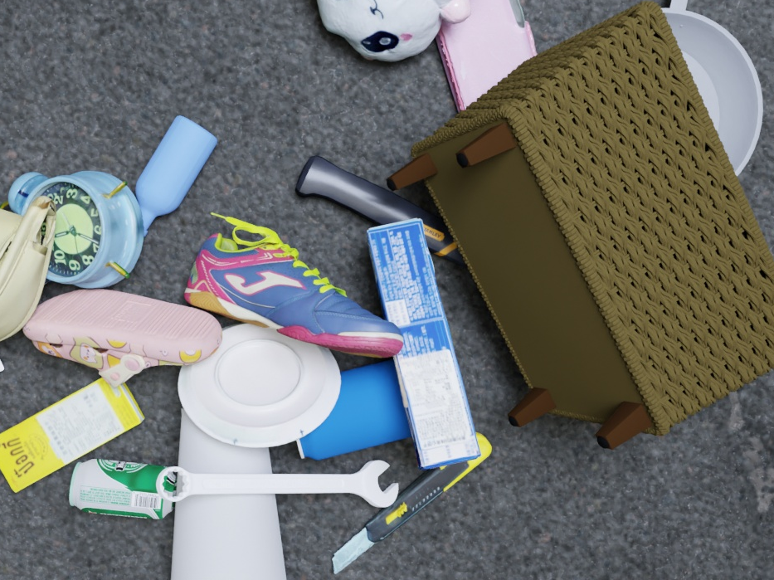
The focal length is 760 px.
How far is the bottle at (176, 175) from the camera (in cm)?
76.3
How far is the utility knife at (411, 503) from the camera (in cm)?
79.8
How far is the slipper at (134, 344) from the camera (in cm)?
74.9
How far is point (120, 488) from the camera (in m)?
0.746
